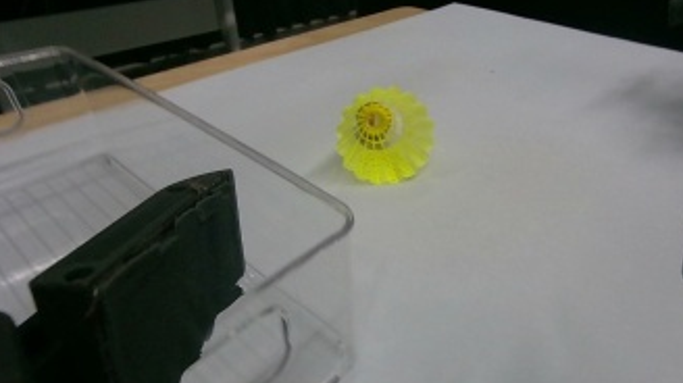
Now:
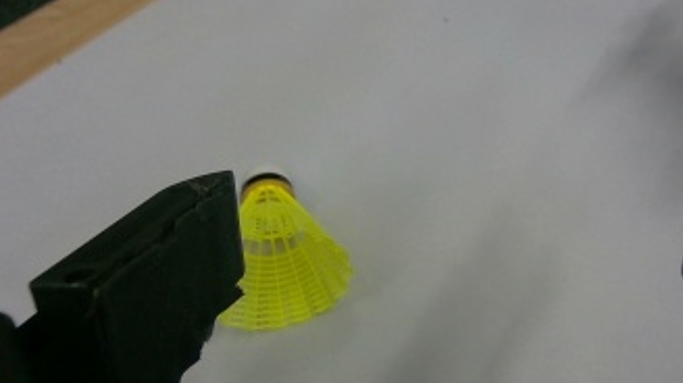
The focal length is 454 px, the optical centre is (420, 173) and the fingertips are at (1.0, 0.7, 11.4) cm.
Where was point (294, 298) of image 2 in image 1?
[386, 170]
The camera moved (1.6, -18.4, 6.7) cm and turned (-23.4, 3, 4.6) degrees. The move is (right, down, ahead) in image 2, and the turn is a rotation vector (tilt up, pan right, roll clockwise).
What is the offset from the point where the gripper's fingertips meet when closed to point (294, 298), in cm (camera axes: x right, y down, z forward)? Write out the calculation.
Match in image 1: (386, 170)
Lens distortion: small
With the camera's turn undone = (386, 170) rotated by (23.4, -3, -4.6) degrees = (349, -23)
Parallax in y = -23 - 298 = -321 px
Pixels from centre = -23 - 173 = -196 px
Depth = (focal length × move down - pixels from centre × move ahead) / parallax = (454 × (-18.4) - (-196) × 6.7) / (-321) = (-8353.6 - (-1313.2)) / (-321) = -7040.4 / (-321) = 21.9 cm
Right of the camera = (x - centre x) × depth / focal length = (294 - 420) × 21.9 / 454 = -6.1 cm
Down from the camera = (y - centre y) × depth / focal length = (298 - 173) × 21.9 / 454 = 6.0 cm
From the fingertips = (right, down, depth) - fingertips = (-6.1, 6.0, 21.9) - (1.0, 0.7, 11.4) = (-7.1, 5.3, 10.5) cm
Is that point where the fingertips would close? no
